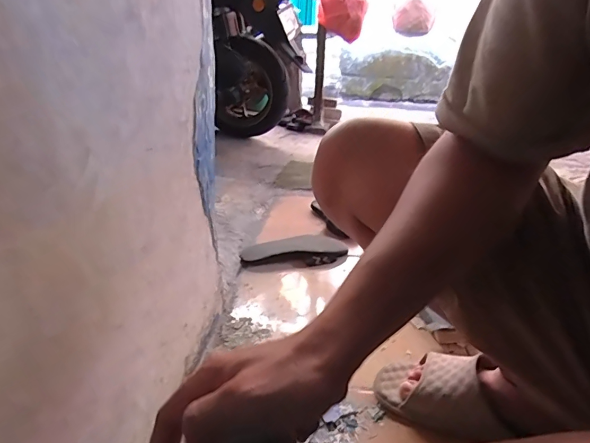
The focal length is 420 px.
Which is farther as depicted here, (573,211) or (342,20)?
(342,20)

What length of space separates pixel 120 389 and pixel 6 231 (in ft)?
0.676

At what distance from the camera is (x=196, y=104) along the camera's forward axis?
50.1cm

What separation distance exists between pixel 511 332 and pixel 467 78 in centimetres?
22.4

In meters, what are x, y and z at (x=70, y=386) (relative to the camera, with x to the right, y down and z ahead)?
(-0.159, 0.117, 0.295)

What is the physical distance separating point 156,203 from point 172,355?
0.190 m

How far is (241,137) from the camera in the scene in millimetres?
2106

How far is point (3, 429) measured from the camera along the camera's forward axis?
23.4 cm

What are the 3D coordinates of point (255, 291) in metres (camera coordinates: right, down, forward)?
(-0.074, 0.133, 0.787)

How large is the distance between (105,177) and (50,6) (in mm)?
119

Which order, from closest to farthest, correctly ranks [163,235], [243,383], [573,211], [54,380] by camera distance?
[243,383] → [54,380] → [573,211] → [163,235]

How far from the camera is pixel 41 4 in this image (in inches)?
9.42

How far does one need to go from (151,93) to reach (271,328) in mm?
425

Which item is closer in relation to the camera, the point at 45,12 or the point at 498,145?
the point at 45,12

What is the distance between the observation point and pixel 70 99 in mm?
265

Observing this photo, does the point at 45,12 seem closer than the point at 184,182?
Yes

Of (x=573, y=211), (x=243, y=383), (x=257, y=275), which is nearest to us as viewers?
(x=243, y=383)

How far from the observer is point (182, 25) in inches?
17.38

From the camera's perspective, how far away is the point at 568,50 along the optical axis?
0.250 metres

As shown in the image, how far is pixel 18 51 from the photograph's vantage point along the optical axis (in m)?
0.222

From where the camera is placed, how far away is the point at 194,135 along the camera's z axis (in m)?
0.504

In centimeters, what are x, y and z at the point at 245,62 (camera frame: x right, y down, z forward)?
(-23.9, -76.8, 201.4)

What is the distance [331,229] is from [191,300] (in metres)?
0.576
